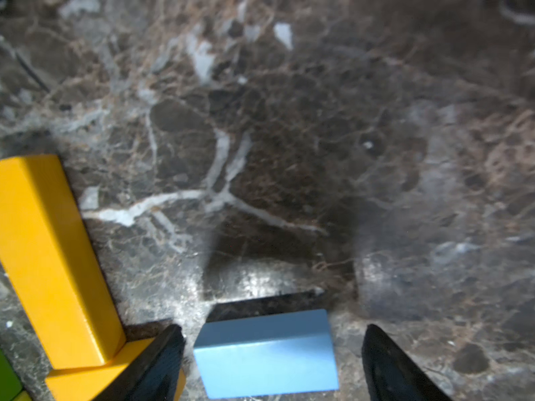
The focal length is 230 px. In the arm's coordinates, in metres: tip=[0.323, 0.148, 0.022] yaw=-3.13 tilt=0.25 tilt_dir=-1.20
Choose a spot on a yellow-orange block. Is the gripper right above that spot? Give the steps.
Yellow-orange block: at (18, 191)
Going straight down, the gripper lands at: (272, 331)
Gap right in the picture ≈ -0.094 m
Gap up in the picture ≈ 0.056 m
Picture right, in the arm's axes = (cos(yaw), sin(yaw)) = (cos(-3.13), sin(-3.13)) = (-1.000, -0.012)
Picture up, in the arm's axes = (-sin(yaw), cos(yaw)) = (0.012, -1.000)
Move = gap right × picture right + gap up × picture up = -0.094 × (-1.000, -0.012) + 0.056 × (0.012, -1.000) = (0.095, -0.055) m
Target = tip + move = (0.323, 0.148) + (0.095, -0.055) = (0.418, 0.093) m
Distance to move = √(0.095² + (-0.055)²) = 0.110 m
Lined up (within 0.02 m)? 0.110 ≥ 0.02, so no
